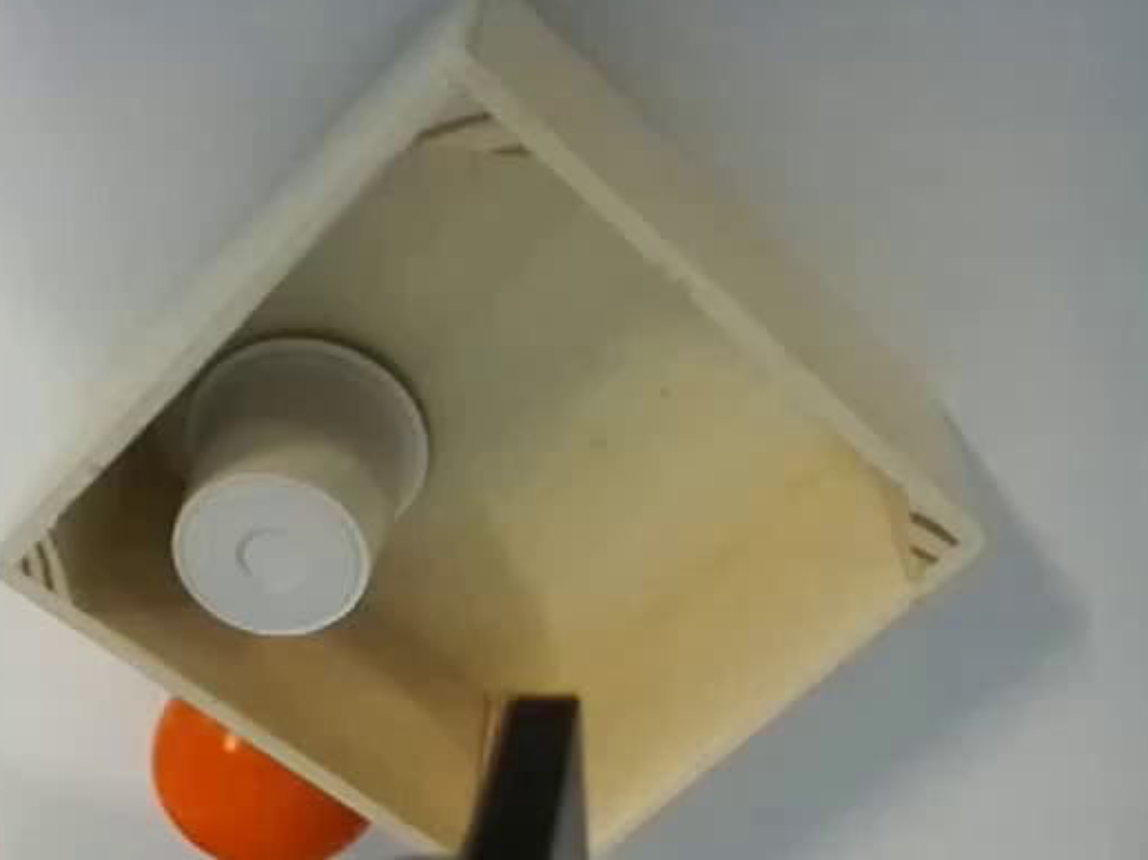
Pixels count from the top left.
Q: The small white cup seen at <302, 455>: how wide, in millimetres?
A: 44 millimetres.
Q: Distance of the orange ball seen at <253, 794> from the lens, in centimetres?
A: 34.9 centimetres.
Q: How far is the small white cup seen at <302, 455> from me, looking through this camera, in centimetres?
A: 30.2 centimetres.
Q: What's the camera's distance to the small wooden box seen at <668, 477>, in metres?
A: 0.358 metres.
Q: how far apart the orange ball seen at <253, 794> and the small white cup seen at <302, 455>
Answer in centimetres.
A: 8.7 centimetres.
